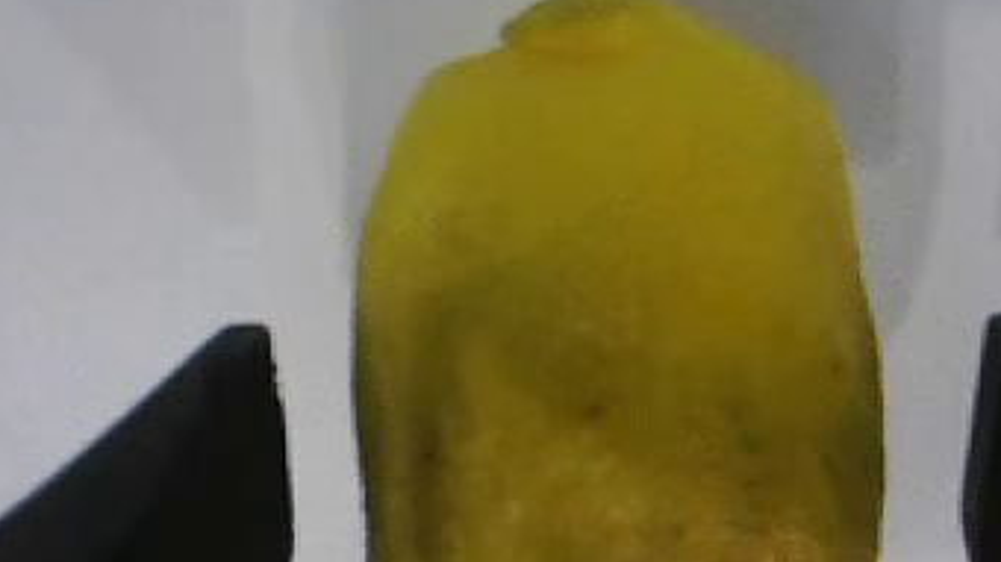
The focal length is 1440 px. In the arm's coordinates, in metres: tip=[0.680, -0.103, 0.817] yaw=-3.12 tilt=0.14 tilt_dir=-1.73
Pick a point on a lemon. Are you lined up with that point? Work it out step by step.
Lemon: pixel (616, 478)
Going straight down, the gripper lands at: (622, 420)
Offset right in the picture ≈ -0.001 m
Offset up in the picture ≈ 0.007 m (measured parallel to the ground, though from here the point appears below the landing spot)
Picture right, in the arm's axes = (cos(yaw), sin(yaw)) = (cos(-3.12), sin(-3.12)) = (-1.000, -0.022)
Picture up, in the arm's axes = (-sin(yaw), cos(yaw)) = (0.022, -1.000)
Move = offset right × picture right + offset up × picture up = -0.001 × (-1.000, -0.022) + 0.007 × (0.022, -1.000) = (0.001, -0.007) m
New position = tip + move = (0.680, -0.103) + (0.001, -0.007) = (0.681, -0.110) m
Length of the move = √(0.001² + (-0.007)²) = 0.007 m
Lined up (within 0.02 m)? 0.007 < 0.02, so yes
